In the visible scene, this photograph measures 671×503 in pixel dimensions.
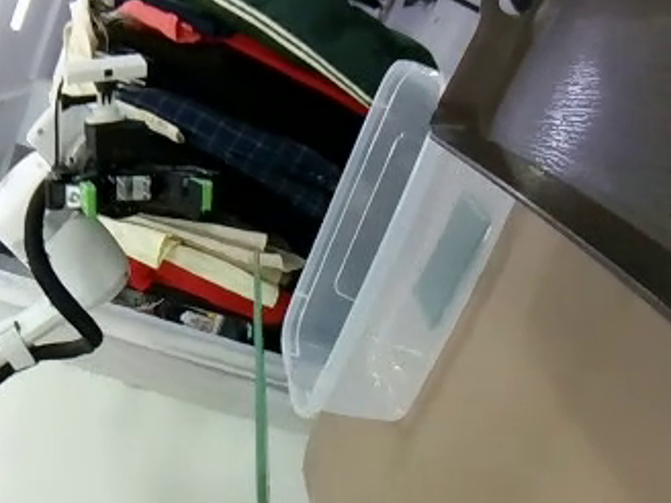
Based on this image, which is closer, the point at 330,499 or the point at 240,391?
the point at 330,499

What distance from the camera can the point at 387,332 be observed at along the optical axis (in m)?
0.63

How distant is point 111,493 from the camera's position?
1880 mm

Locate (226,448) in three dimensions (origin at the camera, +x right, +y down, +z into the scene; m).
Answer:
(-0.288, 0.522, 1.898)

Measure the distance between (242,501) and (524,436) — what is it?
1610 mm

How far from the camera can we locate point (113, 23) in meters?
1.71

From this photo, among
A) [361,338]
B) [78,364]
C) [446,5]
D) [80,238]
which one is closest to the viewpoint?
[361,338]

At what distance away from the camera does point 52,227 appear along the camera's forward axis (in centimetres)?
72.6

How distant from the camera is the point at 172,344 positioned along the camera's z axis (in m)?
2.12

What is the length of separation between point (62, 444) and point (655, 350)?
5.738ft

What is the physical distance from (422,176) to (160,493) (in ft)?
5.25

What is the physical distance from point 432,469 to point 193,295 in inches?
59.72

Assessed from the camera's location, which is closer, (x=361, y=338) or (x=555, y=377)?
(x=555, y=377)

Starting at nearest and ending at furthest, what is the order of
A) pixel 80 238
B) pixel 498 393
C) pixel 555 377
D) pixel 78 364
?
pixel 555 377, pixel 498 393, pixel 80 238, pixel 78 364

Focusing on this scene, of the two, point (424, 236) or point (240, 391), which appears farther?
point (240, 391)

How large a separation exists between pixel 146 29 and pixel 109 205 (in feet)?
3.85

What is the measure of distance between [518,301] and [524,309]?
0.042ft

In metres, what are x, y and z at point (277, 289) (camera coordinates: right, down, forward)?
(-0.156, 0.101, 1.992)

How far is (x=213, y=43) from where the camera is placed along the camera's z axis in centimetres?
164.9

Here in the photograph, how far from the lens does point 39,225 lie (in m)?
0.65

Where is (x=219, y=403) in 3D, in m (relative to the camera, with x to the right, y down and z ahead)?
(-0.304, 0.401, 1.910)

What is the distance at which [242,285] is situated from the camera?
1954mm

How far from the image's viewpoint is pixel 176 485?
1902 millimetres
